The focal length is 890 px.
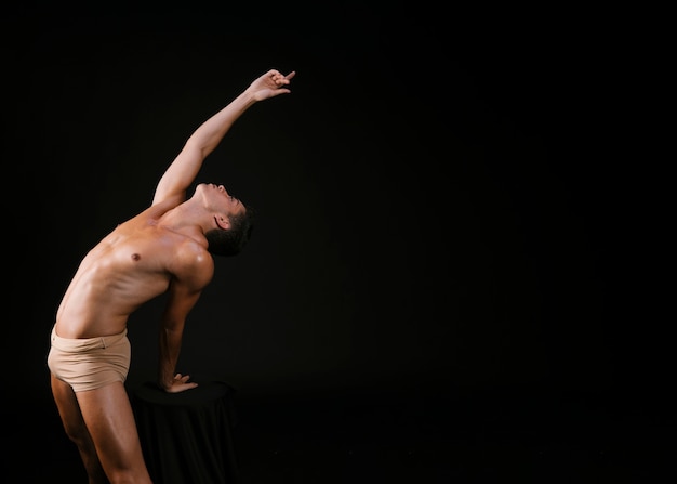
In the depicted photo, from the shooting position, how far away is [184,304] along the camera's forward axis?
3848 millimetres

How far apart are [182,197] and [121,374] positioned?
890 mm

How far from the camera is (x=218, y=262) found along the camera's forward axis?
5.92 meters

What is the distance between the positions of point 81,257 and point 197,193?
2.00m

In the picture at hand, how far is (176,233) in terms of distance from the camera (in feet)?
12.7

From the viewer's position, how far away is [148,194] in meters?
5.68

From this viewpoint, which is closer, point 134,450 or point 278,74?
point 134,450

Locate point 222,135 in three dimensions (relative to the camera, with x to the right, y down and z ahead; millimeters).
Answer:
(-558, -509, 4289)

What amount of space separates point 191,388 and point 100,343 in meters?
0.54

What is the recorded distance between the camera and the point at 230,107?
14.1ft

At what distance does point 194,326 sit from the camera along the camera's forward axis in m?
5.90

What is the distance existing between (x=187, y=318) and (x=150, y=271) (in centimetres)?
221

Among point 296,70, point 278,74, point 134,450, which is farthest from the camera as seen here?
point 296,70

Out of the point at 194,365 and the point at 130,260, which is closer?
the point at 130,260

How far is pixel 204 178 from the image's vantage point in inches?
224

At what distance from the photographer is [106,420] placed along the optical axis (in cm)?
365

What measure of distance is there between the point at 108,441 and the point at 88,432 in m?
0.29

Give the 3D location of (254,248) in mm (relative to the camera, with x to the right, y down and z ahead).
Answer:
(-551, 43, 5879)

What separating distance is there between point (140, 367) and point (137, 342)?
168 mm

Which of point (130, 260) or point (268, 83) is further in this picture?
point (268, 83)

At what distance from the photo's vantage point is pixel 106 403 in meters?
3.67

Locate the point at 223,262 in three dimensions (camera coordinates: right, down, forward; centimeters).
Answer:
(-76, 14, 591)

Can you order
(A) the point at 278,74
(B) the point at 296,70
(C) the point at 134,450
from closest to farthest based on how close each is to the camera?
(C) the point at 134,450
(A) the point at 278,74
(B) the point at 296,70
